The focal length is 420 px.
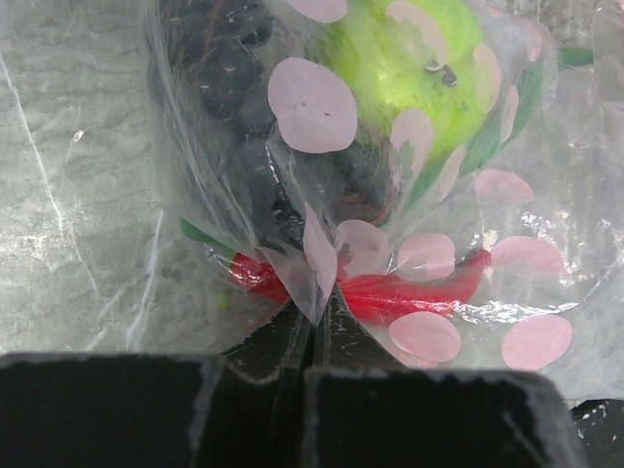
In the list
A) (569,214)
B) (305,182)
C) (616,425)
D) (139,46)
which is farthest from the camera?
(616,425)

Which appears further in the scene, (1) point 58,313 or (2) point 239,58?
(1) point 58,313

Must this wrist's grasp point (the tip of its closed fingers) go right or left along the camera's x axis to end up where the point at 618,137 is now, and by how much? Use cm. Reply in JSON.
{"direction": "right", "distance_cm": 17.7}

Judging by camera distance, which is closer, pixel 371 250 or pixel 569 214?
pixel 371 250

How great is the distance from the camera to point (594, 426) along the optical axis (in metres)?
0.288

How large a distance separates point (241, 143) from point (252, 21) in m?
0.039

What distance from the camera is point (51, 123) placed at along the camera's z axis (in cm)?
15.8

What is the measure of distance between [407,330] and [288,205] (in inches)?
2.95

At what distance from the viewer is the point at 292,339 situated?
0.089 m

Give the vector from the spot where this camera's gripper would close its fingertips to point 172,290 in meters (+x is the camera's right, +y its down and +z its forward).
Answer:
(-0.060, 0.004, 0.023)

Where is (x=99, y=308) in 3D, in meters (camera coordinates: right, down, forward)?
(-0.079, 0.028, 0.162)

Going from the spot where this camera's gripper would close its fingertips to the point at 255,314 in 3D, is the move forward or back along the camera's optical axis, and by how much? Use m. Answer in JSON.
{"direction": "forward", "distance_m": 0.038}

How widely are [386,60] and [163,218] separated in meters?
0.105

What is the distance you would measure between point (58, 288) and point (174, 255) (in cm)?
4.1

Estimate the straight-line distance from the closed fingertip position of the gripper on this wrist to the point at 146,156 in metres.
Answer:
0.088

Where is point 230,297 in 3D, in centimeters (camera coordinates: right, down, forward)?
(-3.4, 2.7, 18.3)

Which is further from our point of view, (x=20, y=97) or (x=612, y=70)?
(x=612, y=70)

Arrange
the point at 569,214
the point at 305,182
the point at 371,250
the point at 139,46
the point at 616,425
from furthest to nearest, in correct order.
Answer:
the point at 616,425
the point at 569,214
the point at 139,46
the point at 371,250
the point at 305,182

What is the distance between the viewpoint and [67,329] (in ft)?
0.515

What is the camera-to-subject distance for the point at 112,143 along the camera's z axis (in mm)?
166

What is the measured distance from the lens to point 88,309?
0.160 m

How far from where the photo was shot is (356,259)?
5.77 inches

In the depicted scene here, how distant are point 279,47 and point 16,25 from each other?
0.331 feet

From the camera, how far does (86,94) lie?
0.164m

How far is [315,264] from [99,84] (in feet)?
0.373

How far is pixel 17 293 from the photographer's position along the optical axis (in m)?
0.151

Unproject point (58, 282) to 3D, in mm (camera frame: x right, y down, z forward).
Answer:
(-91, 17, 157)
